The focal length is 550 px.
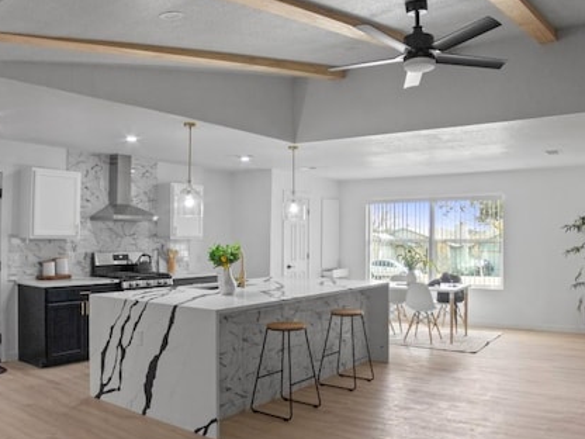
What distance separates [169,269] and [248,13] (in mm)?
4841

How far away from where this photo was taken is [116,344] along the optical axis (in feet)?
15.2

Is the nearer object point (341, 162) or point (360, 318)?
point (360, 318)

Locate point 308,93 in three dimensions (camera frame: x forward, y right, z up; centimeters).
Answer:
(594, 17, 135)

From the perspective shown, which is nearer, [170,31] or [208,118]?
[170,31]

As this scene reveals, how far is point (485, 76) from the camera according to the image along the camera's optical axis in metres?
4.77

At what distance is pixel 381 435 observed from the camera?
391 cm

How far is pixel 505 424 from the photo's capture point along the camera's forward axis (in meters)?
4.15

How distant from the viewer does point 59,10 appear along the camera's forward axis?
3.10m

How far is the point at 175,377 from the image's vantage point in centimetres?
420

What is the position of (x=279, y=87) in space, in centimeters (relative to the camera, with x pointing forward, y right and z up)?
(591, -14, 141)

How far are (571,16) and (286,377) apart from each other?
3722 mm

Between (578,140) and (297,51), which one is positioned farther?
(578,140)

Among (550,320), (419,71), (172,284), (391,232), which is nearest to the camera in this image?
(419,71)

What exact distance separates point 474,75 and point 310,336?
2835mm

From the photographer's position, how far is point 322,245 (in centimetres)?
998

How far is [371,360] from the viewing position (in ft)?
20.5

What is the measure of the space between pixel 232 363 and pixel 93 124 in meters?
2.66

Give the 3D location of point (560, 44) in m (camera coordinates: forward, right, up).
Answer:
(4.40, 2.14, 1.40)

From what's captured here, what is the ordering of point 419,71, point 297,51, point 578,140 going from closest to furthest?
point 419,71
point 297,51
point 578,140

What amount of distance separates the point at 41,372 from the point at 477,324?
6507 millimetres

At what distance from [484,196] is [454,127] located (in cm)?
441

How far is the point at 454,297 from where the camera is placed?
7722 millimetres
